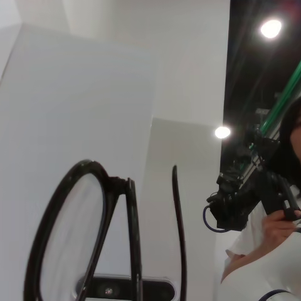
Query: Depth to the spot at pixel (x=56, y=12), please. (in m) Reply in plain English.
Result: Measured from the camera, the spot at pixel (x=56, y=12) is 1.36 meters away.
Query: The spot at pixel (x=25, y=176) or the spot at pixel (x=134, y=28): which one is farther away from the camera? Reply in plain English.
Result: Of the spot at pixel (x=25, y=176) and the spot at pixel (x=134, y=28), the camera is farther from the spot at pixel (x=134, y=28).
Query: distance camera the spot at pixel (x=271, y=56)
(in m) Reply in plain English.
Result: The spot at pixel (x=271, y=56) is at a depth of 4.08 meters.
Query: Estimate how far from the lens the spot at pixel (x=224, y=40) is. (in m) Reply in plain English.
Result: The camera is separated from the spot at pixel (x=224, y=40) by 2.45 meters.
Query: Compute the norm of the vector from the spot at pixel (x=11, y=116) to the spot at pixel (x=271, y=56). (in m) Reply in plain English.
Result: The direct distance between the spot at pixel (x=11, y=116) and the spot at pixel (x=271, y=56) works out to 3.68 meters.
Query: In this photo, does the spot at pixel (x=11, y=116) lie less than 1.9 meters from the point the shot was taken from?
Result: yes
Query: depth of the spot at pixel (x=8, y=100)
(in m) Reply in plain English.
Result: The spot at pixel (x=8, y=100) appears at a camera distance of 0.91 meters.
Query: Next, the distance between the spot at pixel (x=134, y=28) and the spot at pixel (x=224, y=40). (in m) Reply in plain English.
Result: The segment joining the spot at pixel (x=134, y=28) and the spot at pixel (x=224, y=40) has a length of 0.58 meters.
